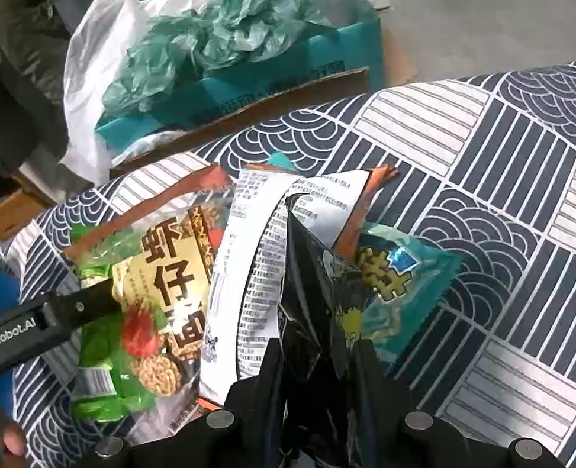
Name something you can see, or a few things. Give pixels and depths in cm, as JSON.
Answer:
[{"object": "black packet", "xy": [312, 351], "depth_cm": 10.6}]

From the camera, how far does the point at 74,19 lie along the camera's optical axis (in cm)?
35.3

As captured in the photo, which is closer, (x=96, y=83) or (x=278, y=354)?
(x=278, y=354)

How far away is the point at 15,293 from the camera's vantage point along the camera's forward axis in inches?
12.33

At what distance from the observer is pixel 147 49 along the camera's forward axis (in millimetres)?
289

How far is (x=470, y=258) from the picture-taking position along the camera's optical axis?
198 millimetres

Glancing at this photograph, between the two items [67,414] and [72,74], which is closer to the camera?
[67,414]

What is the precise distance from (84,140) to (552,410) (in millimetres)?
527

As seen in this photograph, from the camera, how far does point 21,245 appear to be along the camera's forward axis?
1.121 ft

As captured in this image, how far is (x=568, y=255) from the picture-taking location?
0.171 metres

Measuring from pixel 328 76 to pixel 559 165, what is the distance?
266mm

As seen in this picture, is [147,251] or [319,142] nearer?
[147,251]

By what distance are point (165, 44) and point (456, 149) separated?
267 millimetres

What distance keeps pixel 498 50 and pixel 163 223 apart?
91.3 cm

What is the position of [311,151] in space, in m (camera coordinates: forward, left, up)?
(0.250, -0.015, 0.058)

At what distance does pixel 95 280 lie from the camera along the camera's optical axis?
0.184m

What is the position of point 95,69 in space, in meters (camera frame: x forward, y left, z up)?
(0.382, 0.246, 0.210)

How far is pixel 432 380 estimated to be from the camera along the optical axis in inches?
6.98
